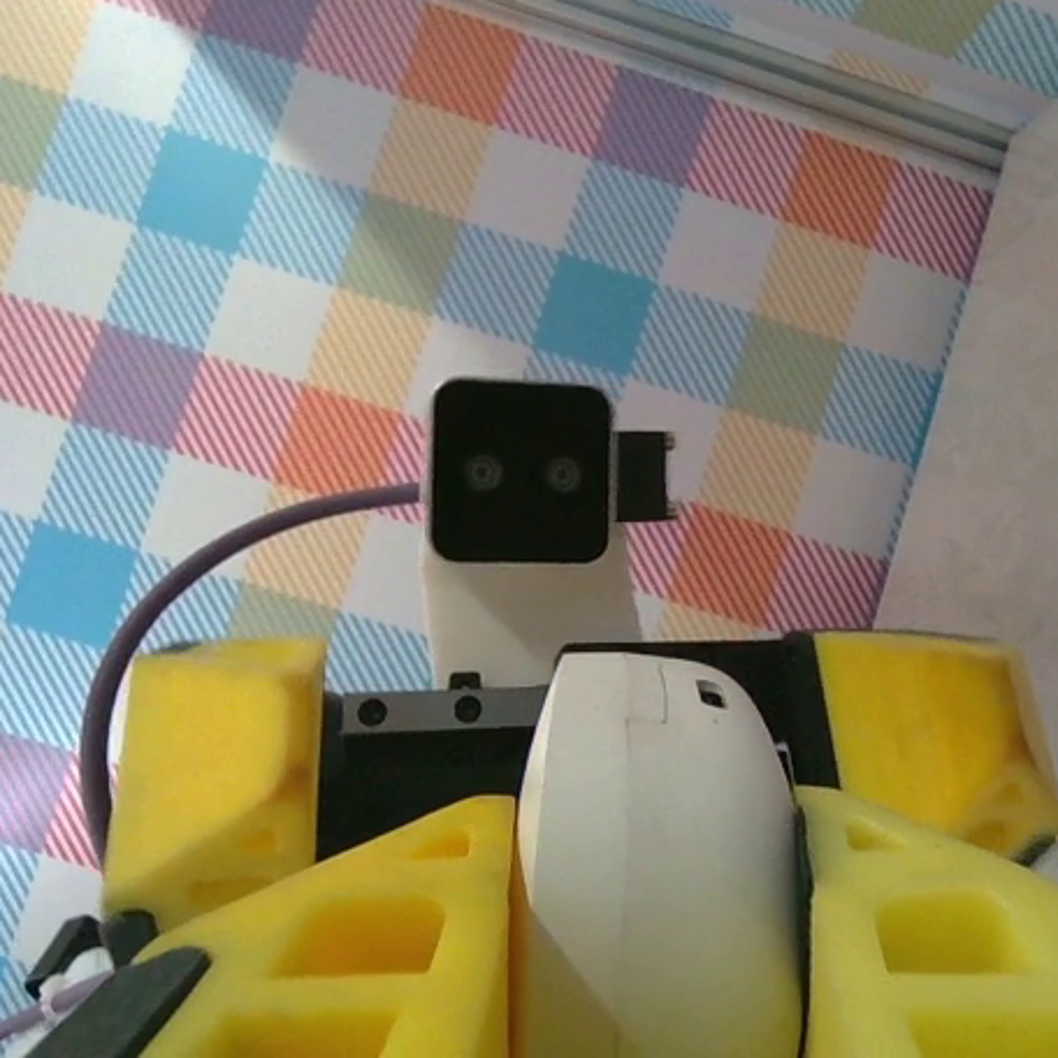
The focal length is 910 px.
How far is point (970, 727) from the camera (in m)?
0.14
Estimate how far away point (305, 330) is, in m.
0.77
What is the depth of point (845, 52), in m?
0.75
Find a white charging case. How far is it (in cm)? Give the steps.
Position in the image: (660, 757)
Edge pixels: (520, 854), (794, 854)
Apparent span = 794 - 520 = 274 px
Physical span ≈ 2.3 cm
Depth = focal length × physical span / apparent span = 910 × 2.3 / 274 = 7.6 cm
